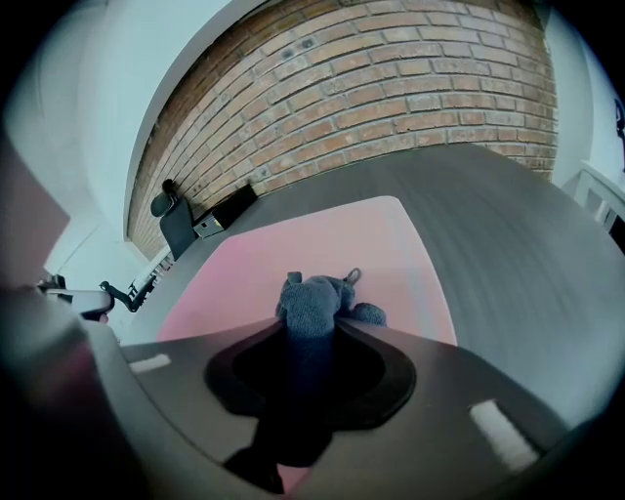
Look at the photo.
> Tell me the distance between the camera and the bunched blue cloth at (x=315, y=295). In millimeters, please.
Around 98 mm
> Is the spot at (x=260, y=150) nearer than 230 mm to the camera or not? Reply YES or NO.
NO
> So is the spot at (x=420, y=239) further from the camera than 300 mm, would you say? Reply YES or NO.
NO
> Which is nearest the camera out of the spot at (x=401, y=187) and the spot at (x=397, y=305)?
The spot at (x=397, y=305)
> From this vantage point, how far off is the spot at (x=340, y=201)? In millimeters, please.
Around 288 mm
